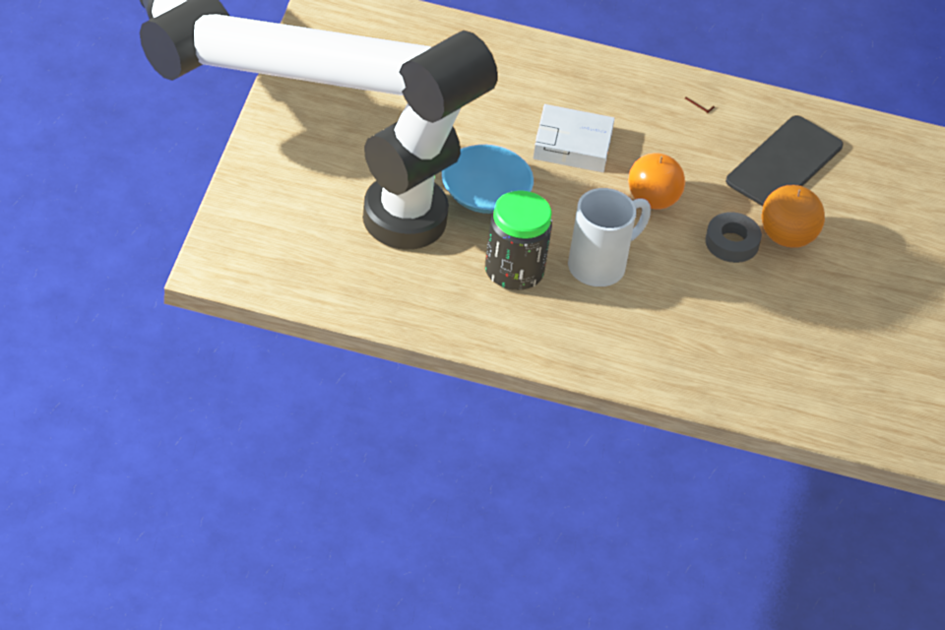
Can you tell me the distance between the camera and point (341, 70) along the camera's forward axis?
373.6 centimetres

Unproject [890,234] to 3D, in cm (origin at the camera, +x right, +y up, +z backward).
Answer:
(50.3, 9.7, -398.4)

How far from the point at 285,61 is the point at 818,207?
66.0cm

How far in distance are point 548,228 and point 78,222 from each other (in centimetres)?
130.2

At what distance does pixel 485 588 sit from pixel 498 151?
0.801 m

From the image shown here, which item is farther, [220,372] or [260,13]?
[260,13]

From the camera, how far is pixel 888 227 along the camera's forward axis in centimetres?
399.2

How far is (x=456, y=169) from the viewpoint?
13.013 feet

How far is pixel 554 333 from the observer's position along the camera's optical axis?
382.4 cm

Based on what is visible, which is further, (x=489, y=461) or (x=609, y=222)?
(x=489, y=461)

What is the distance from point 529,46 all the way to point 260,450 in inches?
32.58

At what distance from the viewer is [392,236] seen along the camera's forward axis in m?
3.872

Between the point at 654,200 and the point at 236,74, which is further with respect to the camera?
the point at 236,74

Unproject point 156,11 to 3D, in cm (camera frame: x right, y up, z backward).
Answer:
(-37.2, 35.7, -389.1)

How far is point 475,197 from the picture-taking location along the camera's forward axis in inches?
155.67

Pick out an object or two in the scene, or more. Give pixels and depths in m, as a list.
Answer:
- phone (785, 159): 4.042 m
- box (573, 138): 4.006 m

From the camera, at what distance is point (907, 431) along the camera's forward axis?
3.774 meters

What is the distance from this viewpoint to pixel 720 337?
3845mm
